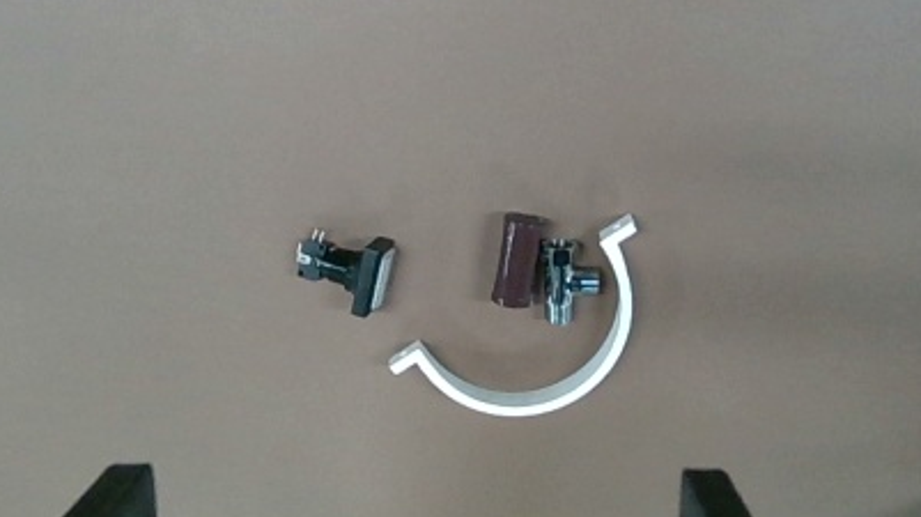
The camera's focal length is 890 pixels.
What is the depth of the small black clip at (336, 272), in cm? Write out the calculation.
True size ≈ 6.5 cm
Edges: (297, 269), (388, 278)
Size in pixels = √((388 − 297)² + (278 − 269)²) = 91 px
Depth = focal length × true size / size in pixels = 890 × 6.5 / 91 = 63.6 cm
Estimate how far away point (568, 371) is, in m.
0.645
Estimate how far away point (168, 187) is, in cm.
62.6
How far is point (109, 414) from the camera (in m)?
0.664
